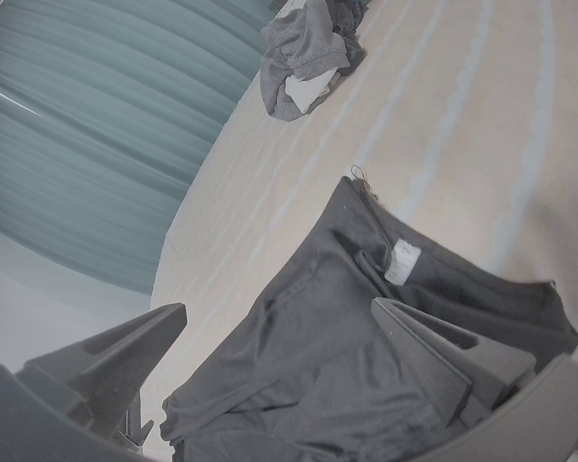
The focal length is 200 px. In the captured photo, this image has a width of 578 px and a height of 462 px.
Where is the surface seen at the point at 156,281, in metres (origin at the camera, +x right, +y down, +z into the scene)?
(-0.783, 0.322, 1.077)

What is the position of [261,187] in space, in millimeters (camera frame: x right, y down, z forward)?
(-50, -81, 370)

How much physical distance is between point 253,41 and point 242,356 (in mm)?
1692

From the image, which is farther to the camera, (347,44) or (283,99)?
(283,99)

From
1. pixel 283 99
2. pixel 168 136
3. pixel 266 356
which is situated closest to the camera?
pixel 266 356

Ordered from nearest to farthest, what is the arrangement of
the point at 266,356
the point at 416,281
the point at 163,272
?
the point at 416,281 → the point at 266,356 → the point at 163,272

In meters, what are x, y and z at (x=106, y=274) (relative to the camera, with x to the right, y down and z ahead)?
(-2.024, 0.564, 1.778)

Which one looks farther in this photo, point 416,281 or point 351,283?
point 351,283

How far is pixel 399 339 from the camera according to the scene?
0.074m

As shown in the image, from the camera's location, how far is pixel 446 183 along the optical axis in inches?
5.12

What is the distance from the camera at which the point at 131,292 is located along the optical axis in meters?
2.025

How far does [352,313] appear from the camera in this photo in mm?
145

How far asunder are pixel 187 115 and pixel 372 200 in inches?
61.03

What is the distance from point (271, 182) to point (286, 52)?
237 mm

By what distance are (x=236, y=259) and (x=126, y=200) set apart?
172.0 cm

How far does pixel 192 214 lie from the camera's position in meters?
0.828

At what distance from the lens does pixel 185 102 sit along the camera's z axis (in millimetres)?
1163

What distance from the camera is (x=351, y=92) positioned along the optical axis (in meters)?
0.247

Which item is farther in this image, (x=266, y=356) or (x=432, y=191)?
(x=266, y=356)

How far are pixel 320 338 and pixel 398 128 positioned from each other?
8.06 inches

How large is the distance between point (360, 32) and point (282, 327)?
0.499m

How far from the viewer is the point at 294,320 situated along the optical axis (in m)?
0.188

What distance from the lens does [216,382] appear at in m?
0.252
